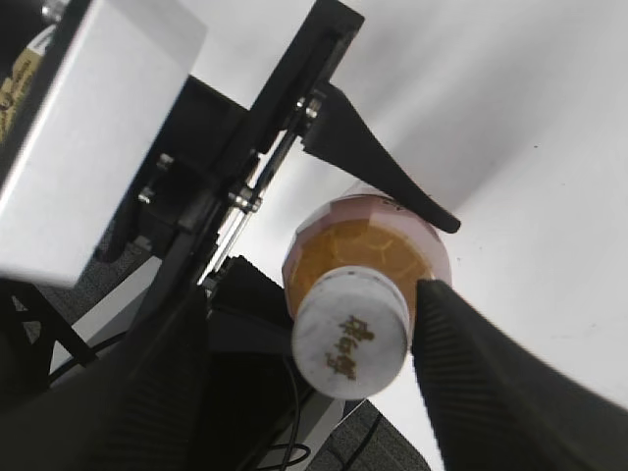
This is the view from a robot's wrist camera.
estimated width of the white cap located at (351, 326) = 3 cm.
